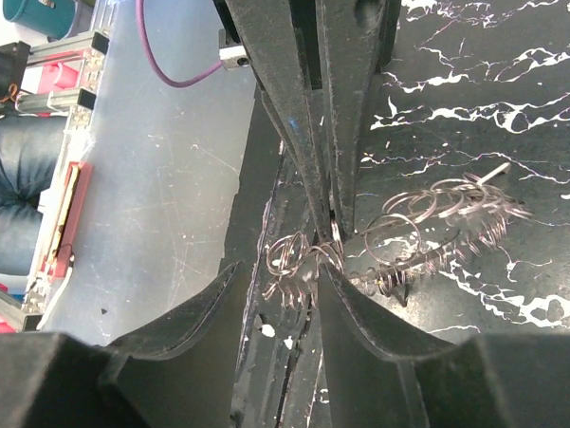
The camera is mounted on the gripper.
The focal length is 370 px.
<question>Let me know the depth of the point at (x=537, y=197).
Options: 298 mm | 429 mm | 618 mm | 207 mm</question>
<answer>298 mm</answer>
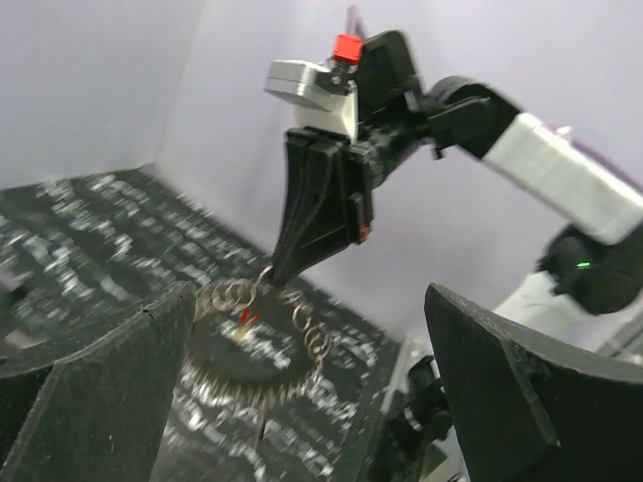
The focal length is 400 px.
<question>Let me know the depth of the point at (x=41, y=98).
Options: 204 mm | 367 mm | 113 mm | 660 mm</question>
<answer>660 mm</answer>
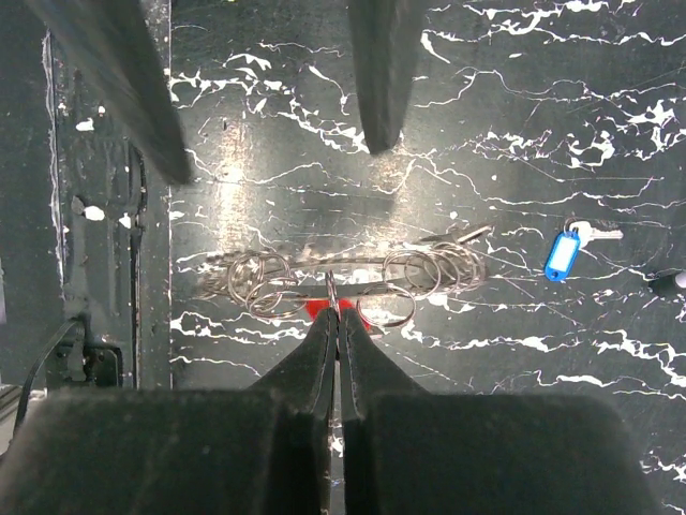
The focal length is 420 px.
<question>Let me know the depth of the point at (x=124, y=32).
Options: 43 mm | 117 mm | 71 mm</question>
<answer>71 mm</answer>
